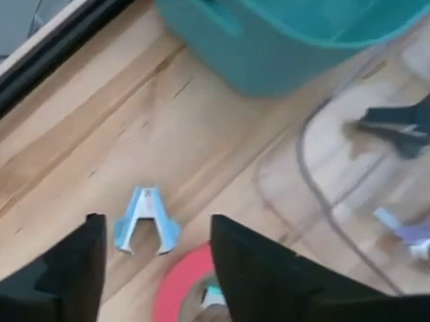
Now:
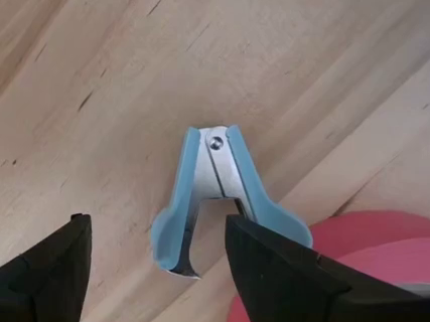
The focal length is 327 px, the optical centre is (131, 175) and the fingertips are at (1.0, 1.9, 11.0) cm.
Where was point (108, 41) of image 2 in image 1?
[105, 151]
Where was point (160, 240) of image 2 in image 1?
[117, 232]
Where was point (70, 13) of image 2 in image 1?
[91, 139]
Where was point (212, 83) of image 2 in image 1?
[149, 170]
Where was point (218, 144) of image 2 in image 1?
[148, 194]
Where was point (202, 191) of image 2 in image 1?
[139, 214]
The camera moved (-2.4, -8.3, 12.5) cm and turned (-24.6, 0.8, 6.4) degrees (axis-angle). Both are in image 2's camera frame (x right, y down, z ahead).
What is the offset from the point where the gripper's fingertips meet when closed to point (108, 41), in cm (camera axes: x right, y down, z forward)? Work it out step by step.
In image 1: (105, 151)
Lens distortion: small
Without the rotation = (105, 151) rotated by (24.6, -0.8, -6.4) degrees = (85, -1)
Shift in y = -1 - 41 = -42 px
Pixels from centre = -1 - 175 = -176 px
Depth = (focal length · move down - pixels from centre · move ahead) / shift = (327 · (-8.3) - (-176) · 12.5) / (-42) = (-2714.1 - (-2200)) / (-42) = -514.1 / (-42) = 12.2 cm
Right of the camera = (x - centre x) · depth / focal length = (108 - 131) · 12.2 / 327 = -0.9 cm
Down from the camera = (y - centre y) · depth / focal length = (41 - 175) · 12.2 / 327 = -5.0 cm
From the fingertips = (right, down, depth) - fingertips = (-0.9, -5.0, 12.2) - (1.0, 1.9, 11.0) = (-1.9, -6.9, 1.2) cm
Is that point where the fingertips would close? no
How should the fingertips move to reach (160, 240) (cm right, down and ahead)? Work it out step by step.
In image 1: (117, 232)
Lens distortion: small
Without the rotation = (117, 232) rotated by (24.6, -0.8, -6.4) degrees = (111, 91)
Shift in y = 91 - 240 = -149 px
Pixels from centre = 91 - 175 = -84 px
Depth = (focal length · move down - pixels from centre · move ahead) / shift = (327 · (-8.3) - (-84) · 12.5) / (-149) = (-2714.1 - (-1050)) / (-149) = -1664.1 / (-149) = 11.2 cm
Right of the camera = (x - centre x) · depth / focal length = (160 - 131) · 11.2 / 327 = 1.0 cm
Down from the camera = (y - centre y) · depth / focal length = (240 - 175) · 11.2 / 327 = 2.2 cm
From the fingertips = (right, down, depth) - fingertips = (1.0, 2.2, 11.2) - (1.0, 1.9, 11.0) = (0.0, 0.3, 0.2) cm
Is that point where the fingertips would close? yes
